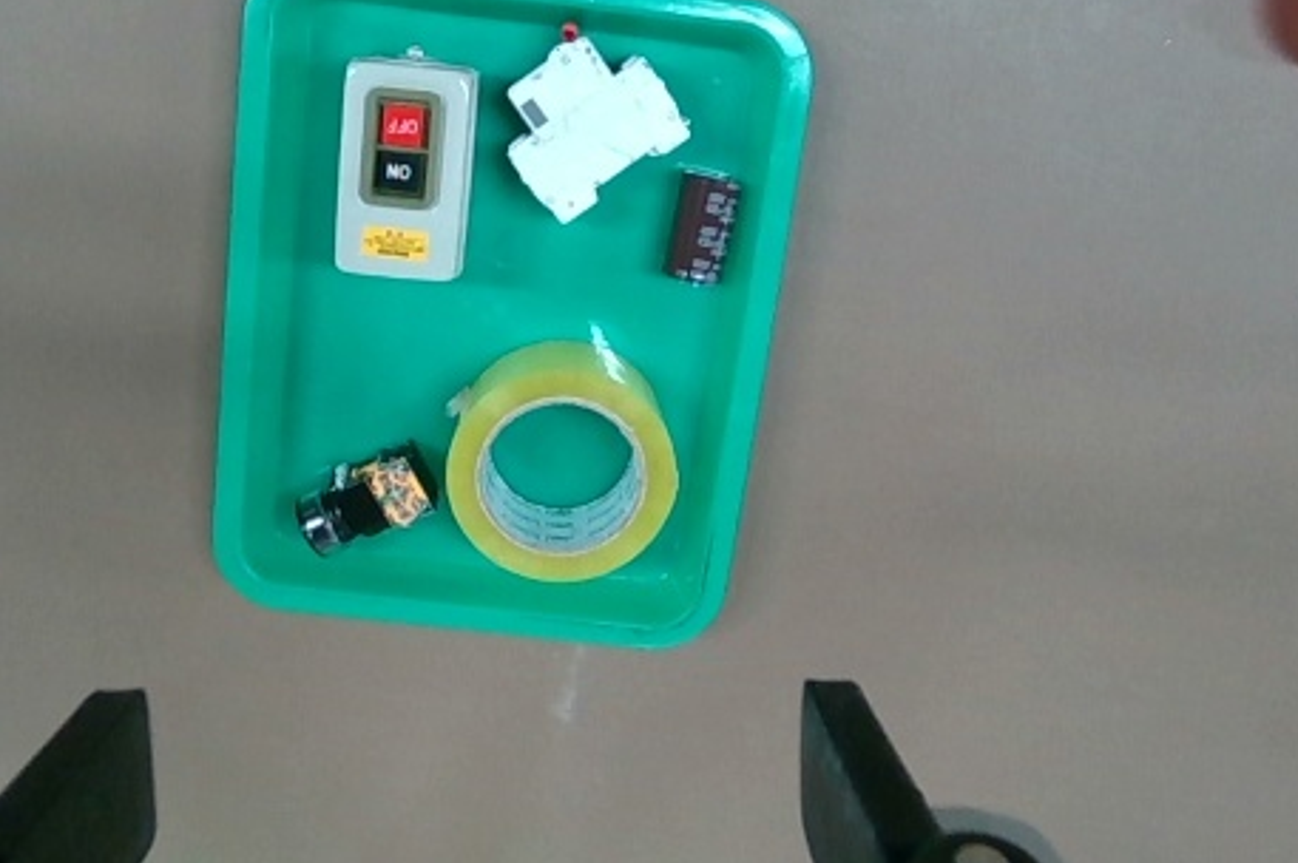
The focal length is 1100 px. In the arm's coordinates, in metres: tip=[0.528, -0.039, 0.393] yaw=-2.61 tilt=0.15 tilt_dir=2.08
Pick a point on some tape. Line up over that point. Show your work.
Tape: pixel (583, 540)
Where the gripper would land: (532, 223)
Error right in the image ≈ 0.023 m
Error up in the image ≈ -0.154 m
Image right, in the arm's axes = (cos(yaw), sin(yaw)) = (cos(-2.61), sin(-2.61)) = (-0.862, -0.507)
Image up, in the arm's axes = (-sin(yaw), cos(yaw)) = (0.507, -0.862)
Move = error right × image right + error up × image up = 0.023 × (-0.862, -0.507) + (-0.154) × (0.507, -0.862) = (-0.098, 0.121) m
New position = tip + move = (0.528, -0.039) + (-0.098, 0.121) = (0.430, 0.082) m
Length of the move = √((-0.098)² + 0.121²) = 0.156 m
Lined up before the move (within 0.02 m)? 0.156 ≥ 0.02, so no
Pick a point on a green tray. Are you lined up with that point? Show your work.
Green tray: pixel (345, 364)
Where the gripper would land: (532, 223)
Error right in the image ≈ -0.098 m
Error up in the image ≈ -0.072 m
Image right, in the arm's axes = (cos(yaw), sin(yaw)) = (cos(-2.61), sin(-2.61)) = (-0.862, -0.507)
Image up, in the arm's axes = (-sin(yaw), cos(yaw)) = (0.507, -0.862)
Move = error right × image right + error up × image up = -0.098 × (-0.862, -0.507) + (-0.072) × (0.507, -0.862) = (0.048, 0.112) m
New position = tip + move = (0.528, -0.039) + (0.048, 0.112) = (0.576, 0.073) m
Length of the move = √(0.048² + 0.112²) = 0.122 m
Lined up (within 0.02 m)? 0.122 ≥ 0.02, so no
